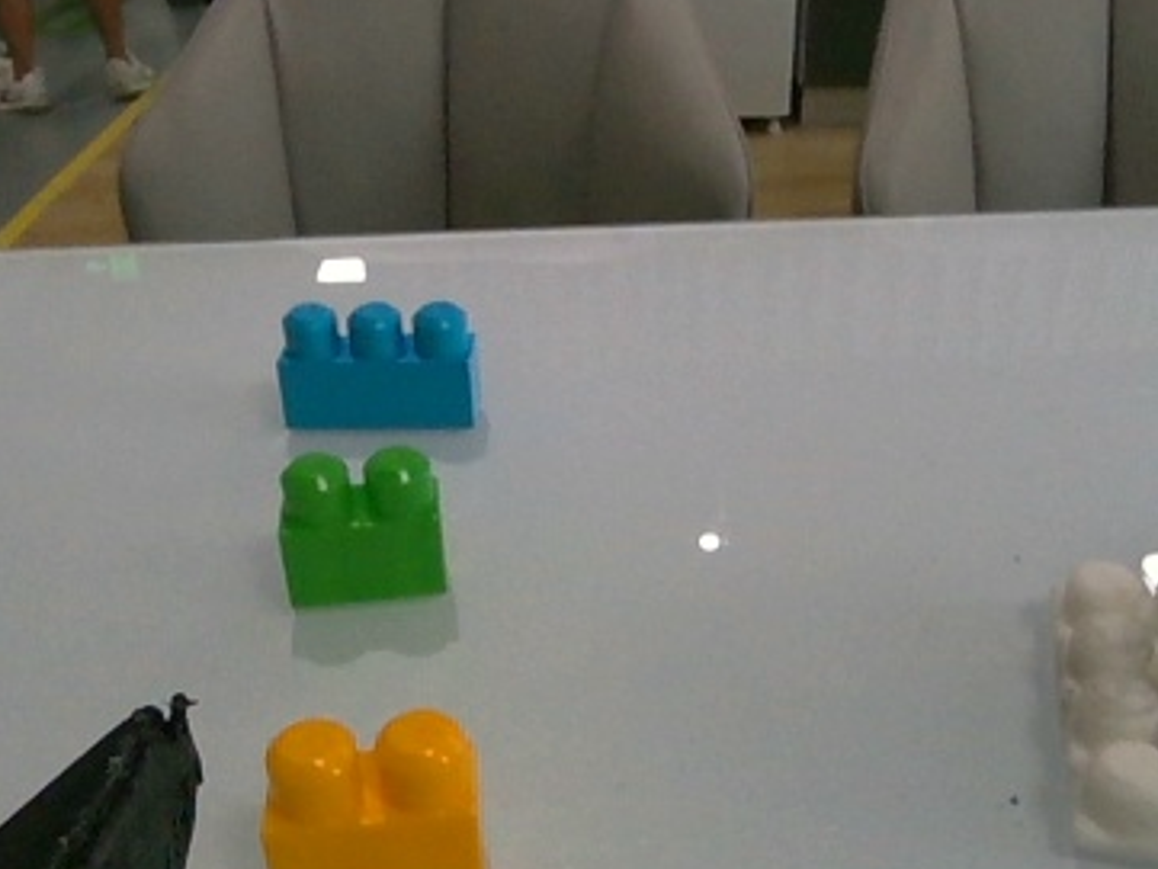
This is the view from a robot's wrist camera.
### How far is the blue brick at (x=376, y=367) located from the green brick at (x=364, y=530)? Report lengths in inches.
5.5 inches

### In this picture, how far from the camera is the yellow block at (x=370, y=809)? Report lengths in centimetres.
37.0 centimetres

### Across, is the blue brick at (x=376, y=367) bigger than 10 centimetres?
Nope

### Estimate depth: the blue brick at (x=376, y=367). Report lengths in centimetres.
62.2 centimetres

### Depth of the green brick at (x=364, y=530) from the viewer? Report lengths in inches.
19.8 inches

